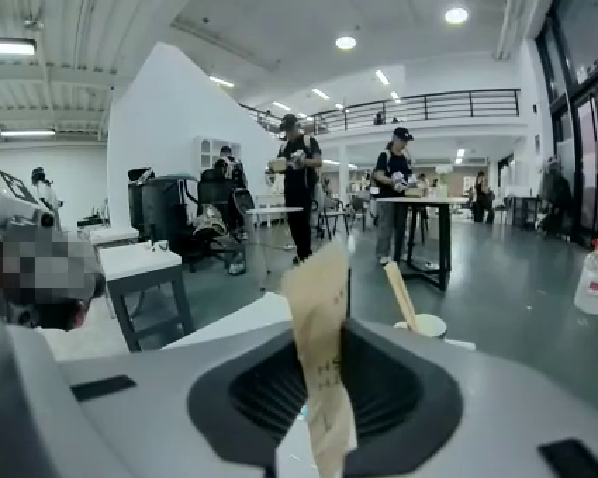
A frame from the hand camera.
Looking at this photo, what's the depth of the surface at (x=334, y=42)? About 15.3ft
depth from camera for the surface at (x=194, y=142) About 11.5ft
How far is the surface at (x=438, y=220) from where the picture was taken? About 10.0ft
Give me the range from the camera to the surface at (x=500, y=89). About 10.0ft
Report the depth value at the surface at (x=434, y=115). About 14.7ft
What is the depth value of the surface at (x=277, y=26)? About 14.1ft
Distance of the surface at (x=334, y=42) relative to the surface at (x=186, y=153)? About 17.4ft
